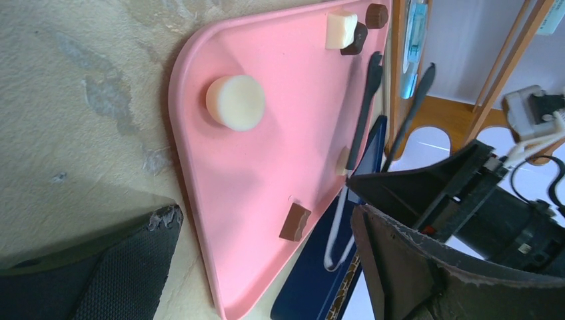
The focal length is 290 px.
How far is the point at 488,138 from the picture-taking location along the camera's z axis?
73.7 cm

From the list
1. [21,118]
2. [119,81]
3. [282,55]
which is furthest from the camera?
[282,55]

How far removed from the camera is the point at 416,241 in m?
0.096

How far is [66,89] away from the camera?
8.9cm

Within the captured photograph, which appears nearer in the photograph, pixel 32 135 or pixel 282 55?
pixel 32 135

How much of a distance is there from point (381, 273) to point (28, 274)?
11.4 centimetres

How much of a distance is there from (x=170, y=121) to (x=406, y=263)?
0.346 feet

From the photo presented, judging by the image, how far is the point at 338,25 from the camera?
0.220m

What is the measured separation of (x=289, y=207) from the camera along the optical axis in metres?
0.274

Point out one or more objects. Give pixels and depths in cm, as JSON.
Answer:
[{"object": "shared pink tray", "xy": [266, 173], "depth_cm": 21.5}]

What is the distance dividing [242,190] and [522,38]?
0.366 meters

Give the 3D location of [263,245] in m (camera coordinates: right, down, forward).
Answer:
(-0.020, 0.072, 0.250)

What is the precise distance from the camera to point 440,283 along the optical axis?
2.95 inches

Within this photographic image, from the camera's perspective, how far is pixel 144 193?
127 millimetres

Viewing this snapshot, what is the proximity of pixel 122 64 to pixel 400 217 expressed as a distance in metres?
0.243

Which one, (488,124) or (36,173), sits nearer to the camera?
(36,173)

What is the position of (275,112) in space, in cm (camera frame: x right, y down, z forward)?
(-0.8, -3.5, 20.0)

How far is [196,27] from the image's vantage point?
0.123 m
